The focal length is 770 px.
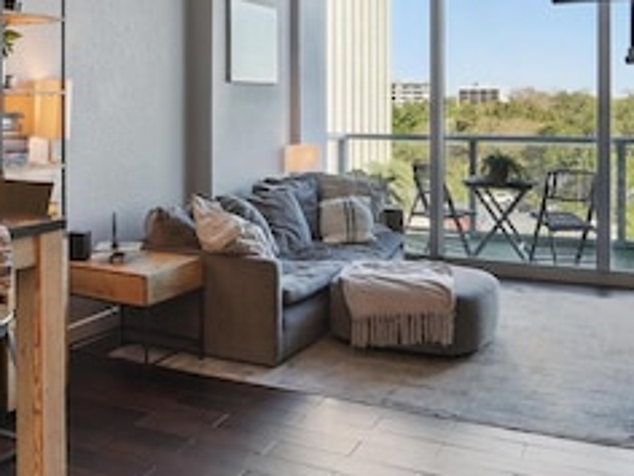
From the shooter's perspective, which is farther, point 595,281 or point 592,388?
point 595,281

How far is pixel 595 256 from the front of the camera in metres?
6.12

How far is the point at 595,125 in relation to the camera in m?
6.00

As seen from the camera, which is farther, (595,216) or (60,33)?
(595,216)

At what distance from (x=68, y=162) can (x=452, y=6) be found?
3533mm

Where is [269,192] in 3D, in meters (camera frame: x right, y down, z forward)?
(-0.34, -0.33, 5.32)

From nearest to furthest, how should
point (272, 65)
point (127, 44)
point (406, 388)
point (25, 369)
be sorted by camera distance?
point (25, 369) < point (406, 388) < point (127, 44) < point (272, 65)

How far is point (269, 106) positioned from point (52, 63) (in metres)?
2.48

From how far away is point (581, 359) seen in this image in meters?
4.32

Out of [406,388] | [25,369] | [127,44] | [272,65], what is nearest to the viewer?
[25,369]

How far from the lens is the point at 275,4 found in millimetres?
6080

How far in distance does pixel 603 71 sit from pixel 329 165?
2.26 metres

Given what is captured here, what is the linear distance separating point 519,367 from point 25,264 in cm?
285

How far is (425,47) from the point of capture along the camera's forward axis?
626 cm

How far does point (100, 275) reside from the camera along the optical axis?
378 centimetres

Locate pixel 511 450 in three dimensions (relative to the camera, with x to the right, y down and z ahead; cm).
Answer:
(71, 77, 319)

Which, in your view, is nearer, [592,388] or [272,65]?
[592,388]

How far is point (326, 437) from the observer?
3.23m

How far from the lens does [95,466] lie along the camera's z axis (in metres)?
2.87

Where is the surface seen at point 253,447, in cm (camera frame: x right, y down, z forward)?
(-26, 78, 310)

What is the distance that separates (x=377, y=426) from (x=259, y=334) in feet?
2.93

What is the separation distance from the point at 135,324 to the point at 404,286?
148 cm

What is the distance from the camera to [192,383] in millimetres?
3755
